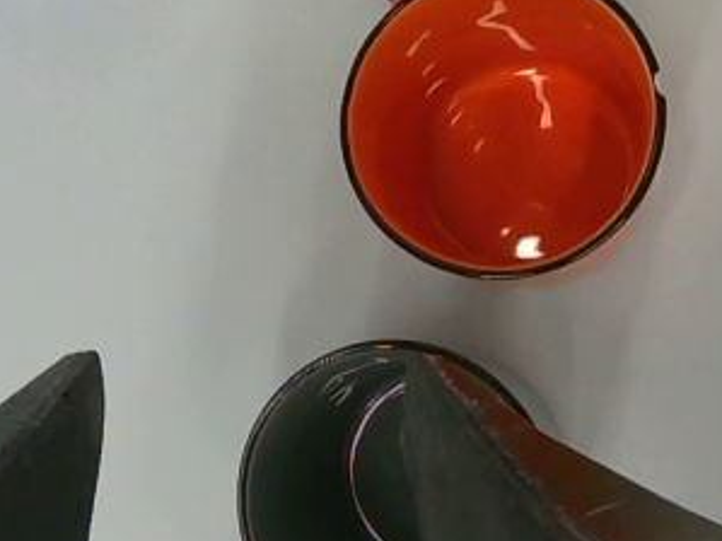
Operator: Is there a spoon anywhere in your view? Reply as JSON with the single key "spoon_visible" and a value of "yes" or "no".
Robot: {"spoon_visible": "no"}
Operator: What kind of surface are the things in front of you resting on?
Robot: They are on a plain, pale grey or white surface.
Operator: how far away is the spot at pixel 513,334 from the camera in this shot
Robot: 33.6 cm
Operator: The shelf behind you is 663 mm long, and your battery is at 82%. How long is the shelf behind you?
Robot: 663 mm long
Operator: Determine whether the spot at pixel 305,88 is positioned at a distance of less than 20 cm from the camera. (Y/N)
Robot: N
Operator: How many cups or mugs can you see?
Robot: You can see two of them.
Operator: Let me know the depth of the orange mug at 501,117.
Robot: 33.0 cm
